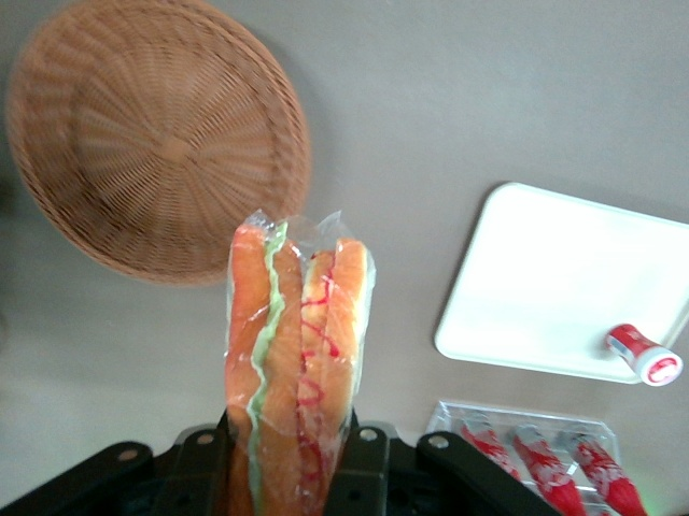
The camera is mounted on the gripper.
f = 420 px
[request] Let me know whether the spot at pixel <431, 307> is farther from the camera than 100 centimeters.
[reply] nope
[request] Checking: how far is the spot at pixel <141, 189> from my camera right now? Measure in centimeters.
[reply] Depth: 47.2 centimeters.
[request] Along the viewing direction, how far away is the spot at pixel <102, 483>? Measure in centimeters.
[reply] About 9.6 centimeters.
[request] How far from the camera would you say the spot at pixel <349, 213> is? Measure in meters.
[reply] Looks like 0.519 meters.
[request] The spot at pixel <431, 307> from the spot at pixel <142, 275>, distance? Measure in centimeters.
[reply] Straight line: 37.0 centimeters.
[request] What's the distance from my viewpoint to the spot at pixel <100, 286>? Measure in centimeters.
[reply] Close to 52.9 centimeters.
